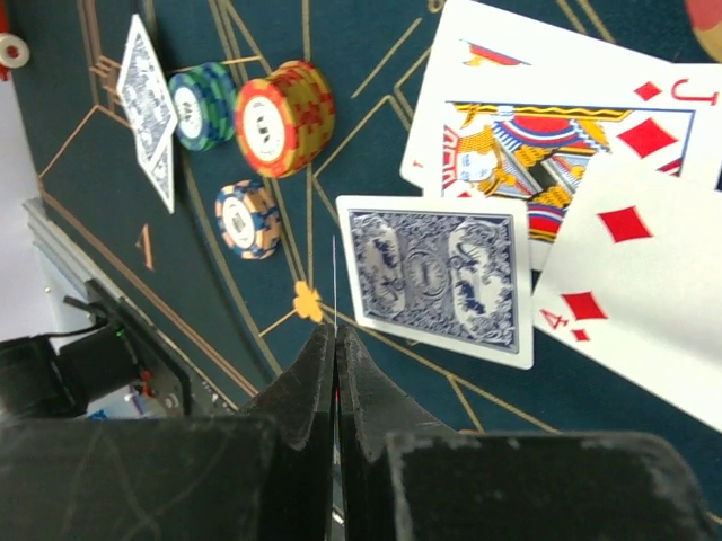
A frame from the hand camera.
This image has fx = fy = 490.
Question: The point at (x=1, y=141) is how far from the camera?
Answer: 56.3 centimeters

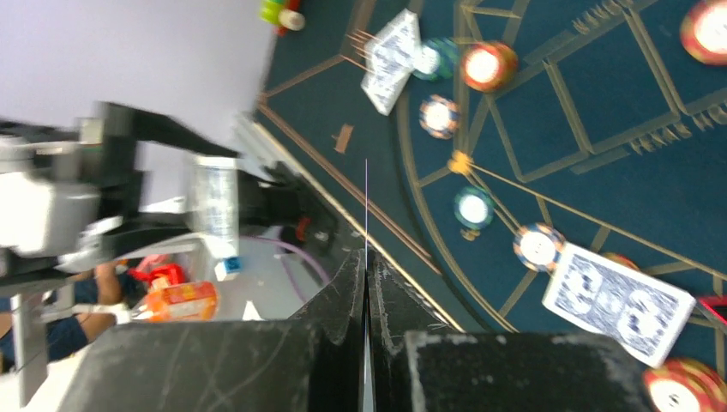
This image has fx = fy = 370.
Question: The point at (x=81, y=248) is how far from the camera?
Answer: 21.8 centimeters

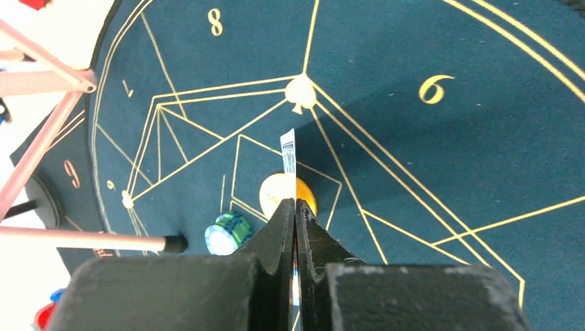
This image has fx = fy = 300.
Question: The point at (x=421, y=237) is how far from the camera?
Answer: 17.4 centimeters

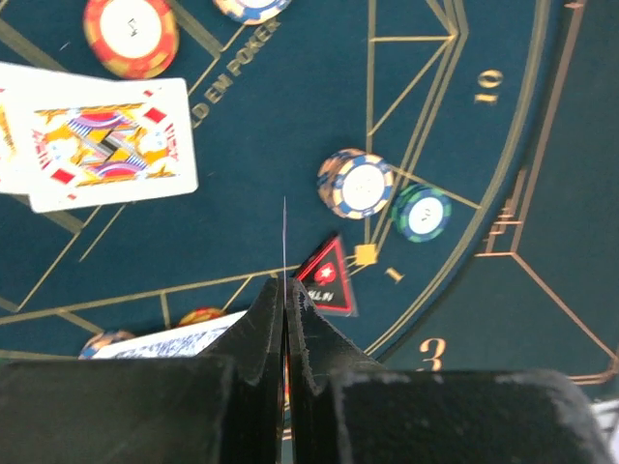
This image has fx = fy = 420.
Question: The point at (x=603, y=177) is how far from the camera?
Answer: 37.6 centimeters

